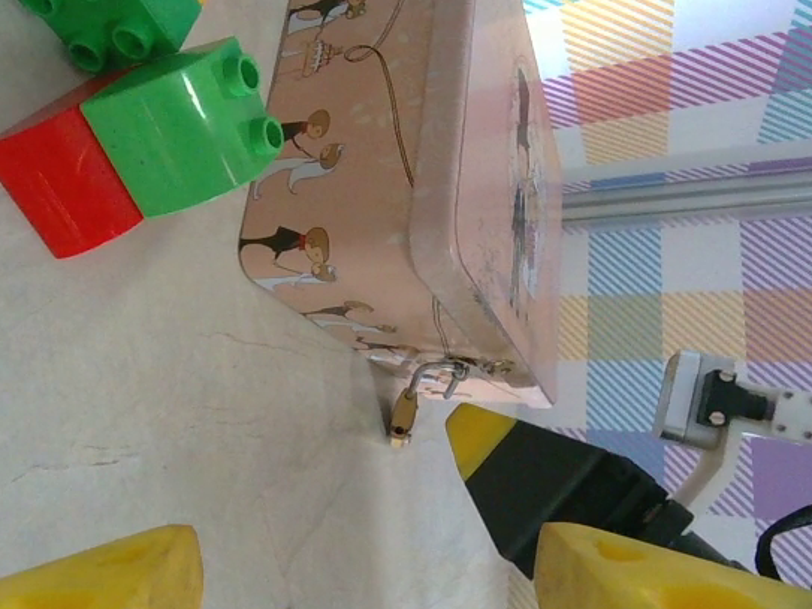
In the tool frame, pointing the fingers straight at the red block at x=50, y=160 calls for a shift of 7.5 cm left and 4.9 cm up.
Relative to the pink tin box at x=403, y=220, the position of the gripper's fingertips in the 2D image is lower.
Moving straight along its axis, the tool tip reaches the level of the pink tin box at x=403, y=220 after 11.7 cm.
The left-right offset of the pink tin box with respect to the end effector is 1.2 cm right.
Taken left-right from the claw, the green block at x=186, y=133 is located 4.4 cm left.
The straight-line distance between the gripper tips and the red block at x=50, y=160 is 11.7 cm.
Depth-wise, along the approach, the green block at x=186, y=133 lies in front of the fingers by 8.2 cm.
